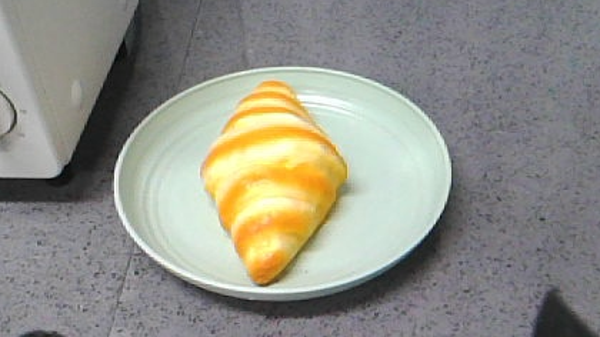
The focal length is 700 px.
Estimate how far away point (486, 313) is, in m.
0.36
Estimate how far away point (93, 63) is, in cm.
45.6
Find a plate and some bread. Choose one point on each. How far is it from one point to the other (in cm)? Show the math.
Plate: pixel (392, 200), depth: about 41.7 cm
Bread: pixel (275, 172), depth: about 38.3 cm
Gap across the image: about 7.1 cm
Depth gap = 41.7 - 38.3 = 3.4 cm
Distance = sqrt(gap across the image^2 + depth gap^2) = sqrt(7.1^2 + 3.4^2) = 7.9 cm
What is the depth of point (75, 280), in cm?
39.3
